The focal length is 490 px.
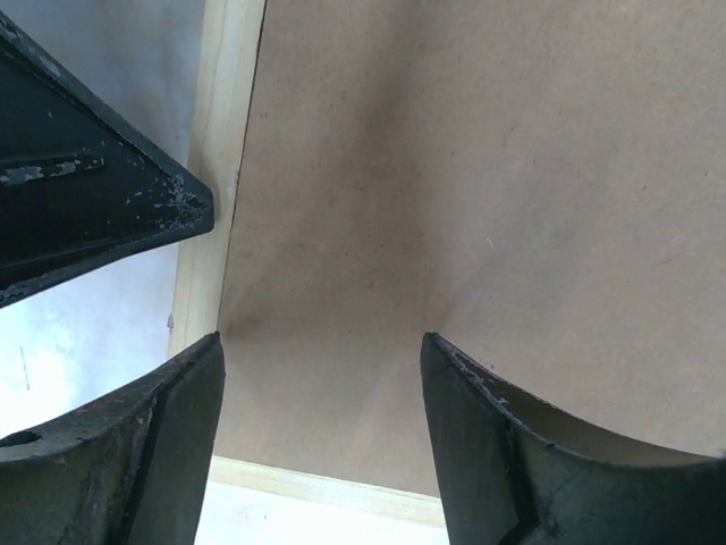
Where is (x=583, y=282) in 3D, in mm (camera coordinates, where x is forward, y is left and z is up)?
(155, -68, -3)

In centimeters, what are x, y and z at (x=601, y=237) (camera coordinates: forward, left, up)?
(15.1, -7.2, 1.0)

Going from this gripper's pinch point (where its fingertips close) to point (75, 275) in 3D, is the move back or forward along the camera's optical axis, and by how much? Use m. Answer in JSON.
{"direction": "back", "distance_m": 0.045}

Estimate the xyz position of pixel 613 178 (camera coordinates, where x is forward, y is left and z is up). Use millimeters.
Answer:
(146, -72, 27)

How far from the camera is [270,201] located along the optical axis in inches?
5.58

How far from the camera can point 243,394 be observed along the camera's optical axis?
0.540 feet

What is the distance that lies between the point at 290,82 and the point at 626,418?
15.3 centimetres

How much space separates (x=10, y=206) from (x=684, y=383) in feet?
0.645

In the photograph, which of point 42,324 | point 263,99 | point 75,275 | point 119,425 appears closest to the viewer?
point 119,425

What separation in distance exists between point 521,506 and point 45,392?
0.182 meters

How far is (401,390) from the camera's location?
0.545 feet

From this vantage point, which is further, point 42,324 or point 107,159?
point 42,324

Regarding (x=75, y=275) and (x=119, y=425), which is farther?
(x=75, y=275)

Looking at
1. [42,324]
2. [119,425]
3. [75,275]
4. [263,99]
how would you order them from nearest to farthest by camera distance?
1. [119,425]
2. [75,275]
3. [263,99]
4. [42,324]

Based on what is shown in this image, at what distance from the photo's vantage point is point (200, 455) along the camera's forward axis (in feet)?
0.387

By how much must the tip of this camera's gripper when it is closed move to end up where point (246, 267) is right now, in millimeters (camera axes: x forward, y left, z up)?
(0, 23, 23)

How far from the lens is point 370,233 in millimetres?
146

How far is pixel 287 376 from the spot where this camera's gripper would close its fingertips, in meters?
0.023

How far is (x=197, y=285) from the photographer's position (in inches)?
6.06

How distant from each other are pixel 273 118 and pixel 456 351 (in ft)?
0.261

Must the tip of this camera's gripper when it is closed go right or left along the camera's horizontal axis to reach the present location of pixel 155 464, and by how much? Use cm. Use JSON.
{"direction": "left", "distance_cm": 2.6}

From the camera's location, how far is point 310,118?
0.135m

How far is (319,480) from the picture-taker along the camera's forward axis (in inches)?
7.21

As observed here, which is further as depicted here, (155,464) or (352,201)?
(352,201)

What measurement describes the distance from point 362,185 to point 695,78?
9.5 centimetres

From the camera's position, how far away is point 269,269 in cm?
14.9
